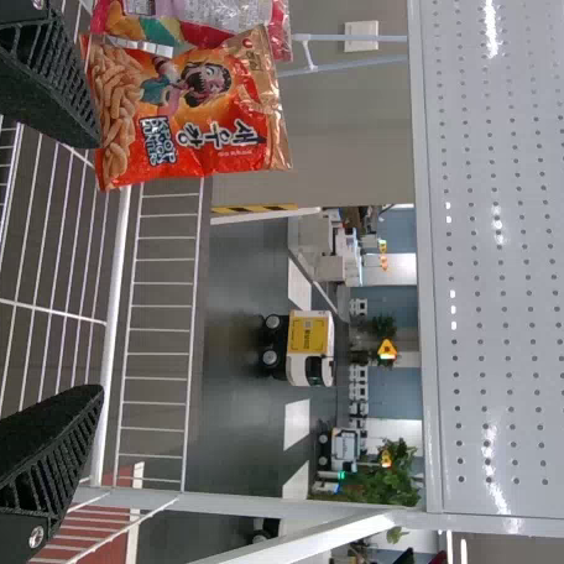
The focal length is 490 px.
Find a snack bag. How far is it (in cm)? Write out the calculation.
Position in the image: (171, 8)
Opposite edges: (93, 15), (288, 15)
Apparent size = 288 - 93 = 195 px
Actual size ~ 22.6 cm
Distance = focal length * actual size / apparent size = 490 * 22.6 / 195 = 56.8 cm
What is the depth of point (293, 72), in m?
1.602
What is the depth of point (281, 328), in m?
4.945
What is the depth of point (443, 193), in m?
0.520
